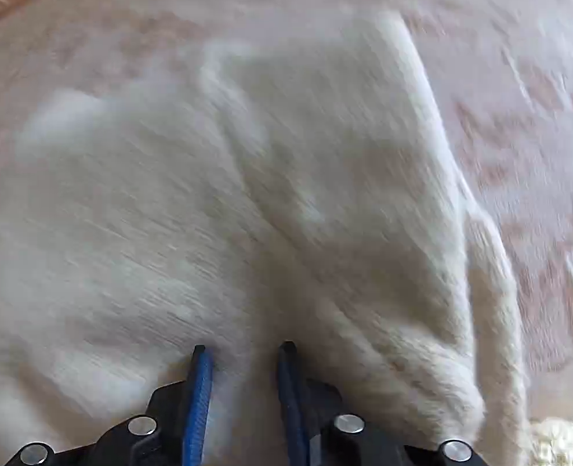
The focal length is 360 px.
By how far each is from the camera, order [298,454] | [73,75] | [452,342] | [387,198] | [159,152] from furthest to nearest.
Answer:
[73,75]
[159,152]
[387,198]
[452,342]
[298,454]

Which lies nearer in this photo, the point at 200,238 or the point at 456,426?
the point at 456,426

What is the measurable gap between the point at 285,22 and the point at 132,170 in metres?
0.26

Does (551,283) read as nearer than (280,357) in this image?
No

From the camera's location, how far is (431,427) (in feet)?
0.28

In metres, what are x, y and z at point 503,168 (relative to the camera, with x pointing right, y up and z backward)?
(0.142, 0.045, -0.202)

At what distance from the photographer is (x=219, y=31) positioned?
0.32 metres

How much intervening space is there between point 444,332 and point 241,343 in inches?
2.62

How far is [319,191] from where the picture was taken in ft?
0.42

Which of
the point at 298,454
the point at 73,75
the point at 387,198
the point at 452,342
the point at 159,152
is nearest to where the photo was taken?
the point at 298,454

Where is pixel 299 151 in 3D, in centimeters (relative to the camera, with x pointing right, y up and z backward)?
(0.5, 3.1, -13.6)

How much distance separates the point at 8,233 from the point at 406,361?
0.18 m

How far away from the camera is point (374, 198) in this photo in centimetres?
12.2

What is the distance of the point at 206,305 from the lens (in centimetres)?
12.0

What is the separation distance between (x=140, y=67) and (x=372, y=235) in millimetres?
311

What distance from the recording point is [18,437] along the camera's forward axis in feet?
0.33

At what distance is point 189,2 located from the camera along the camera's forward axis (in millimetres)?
376

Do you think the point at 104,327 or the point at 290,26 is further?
the point at 290,26

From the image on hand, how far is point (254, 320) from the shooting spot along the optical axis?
0.388ft

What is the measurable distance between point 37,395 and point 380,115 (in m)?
0.18

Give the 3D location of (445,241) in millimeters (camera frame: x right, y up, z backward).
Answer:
(53, -2, -111)

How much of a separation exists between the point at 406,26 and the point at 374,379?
32.2 cm

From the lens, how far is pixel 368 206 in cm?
12.1
